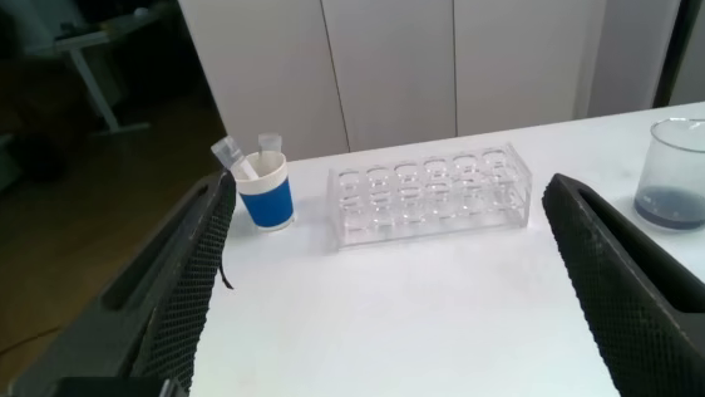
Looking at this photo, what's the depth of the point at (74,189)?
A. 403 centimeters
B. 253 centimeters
B. 253 centimeters
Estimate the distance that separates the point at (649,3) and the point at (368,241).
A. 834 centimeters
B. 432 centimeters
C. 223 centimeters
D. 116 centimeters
D. 116 centimeters
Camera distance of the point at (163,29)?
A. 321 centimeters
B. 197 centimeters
A. 321 centimeters
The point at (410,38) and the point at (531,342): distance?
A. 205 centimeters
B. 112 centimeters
B. 112 centimeters
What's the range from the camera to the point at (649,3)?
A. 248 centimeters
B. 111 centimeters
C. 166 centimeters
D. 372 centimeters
B. 111 centimeters
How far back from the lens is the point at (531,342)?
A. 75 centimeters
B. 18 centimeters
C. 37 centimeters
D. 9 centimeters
C. 37 centimeters
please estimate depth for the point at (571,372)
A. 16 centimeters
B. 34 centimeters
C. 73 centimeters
B. 34 centimeters
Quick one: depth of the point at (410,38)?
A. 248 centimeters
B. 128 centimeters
B. 128 centimeters
